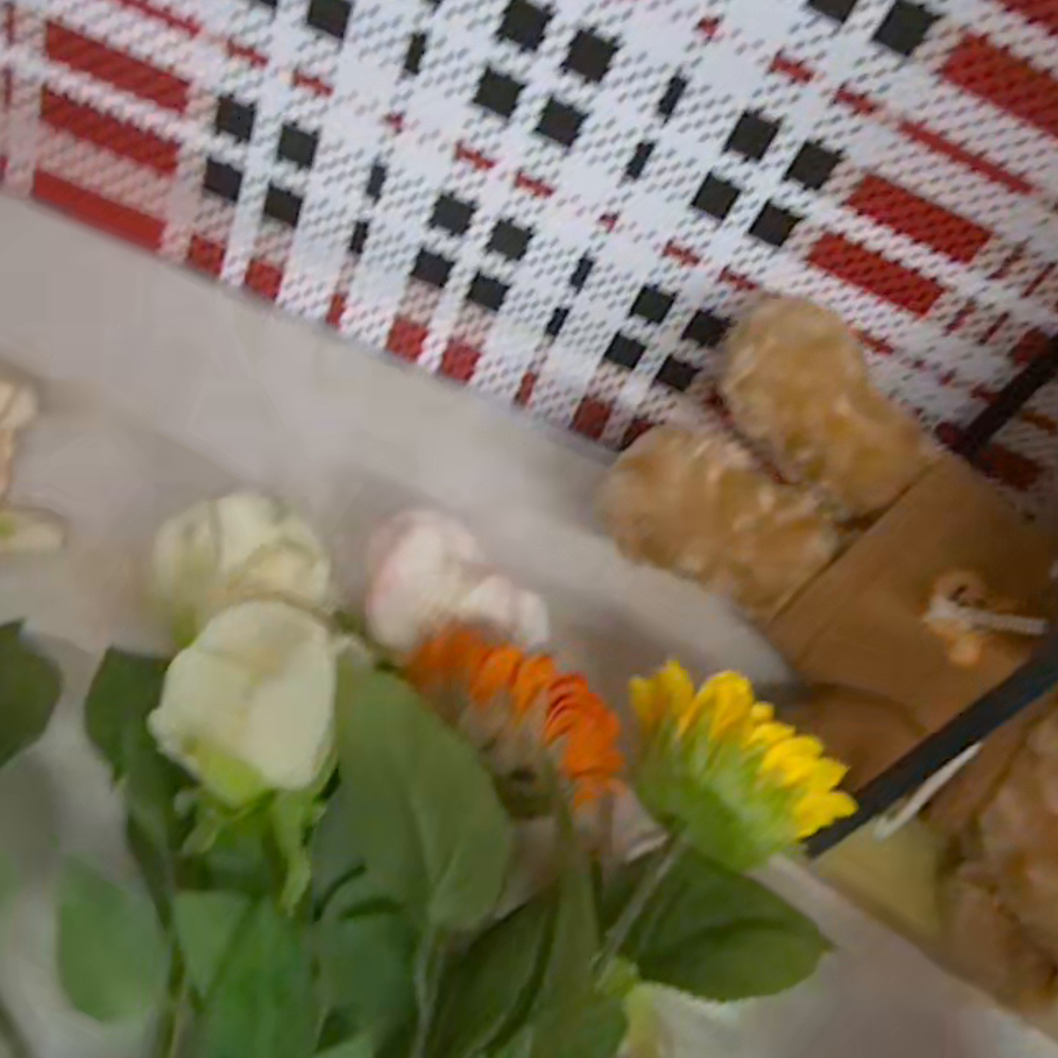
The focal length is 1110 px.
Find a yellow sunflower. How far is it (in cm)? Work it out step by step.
Location: (736, 779)
Endpoints: (667, 827), (774, 713)
Apparent size = sqrt((774 - 667)^2 + (827 - 713)^2) = 156 px
Actual size: about 5.5 cm
Distance from the camera = focal length * actual size / apparent size = 1110 * 5.5 / 156 = 39.1 cm
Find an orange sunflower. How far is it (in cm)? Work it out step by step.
Location: (516, 703)
Endpoints: (448, 628), (605, 798)
Apparent size = sqrt((605 - 448)^2 + (798 - 628)^2) = 231 px
Actual size: about 8.2 cm
Distance from the camera = focal length * actual size / apparent size = 1110 * 8.2 / 231 = 39.4 cm
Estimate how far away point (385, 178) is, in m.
0.541
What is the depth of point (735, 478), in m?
0.467
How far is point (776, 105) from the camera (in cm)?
48.3
